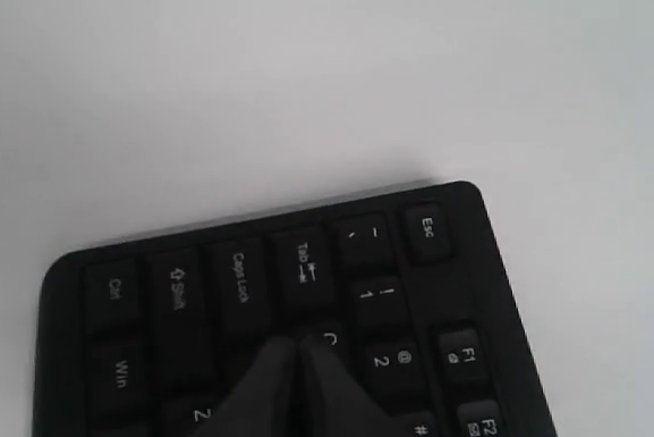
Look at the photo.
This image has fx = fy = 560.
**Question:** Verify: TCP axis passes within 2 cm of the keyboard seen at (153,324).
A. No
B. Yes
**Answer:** A

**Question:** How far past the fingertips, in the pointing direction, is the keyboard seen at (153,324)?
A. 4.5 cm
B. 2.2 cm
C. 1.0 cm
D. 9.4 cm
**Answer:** A

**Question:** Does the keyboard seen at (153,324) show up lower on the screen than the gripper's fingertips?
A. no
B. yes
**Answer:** A

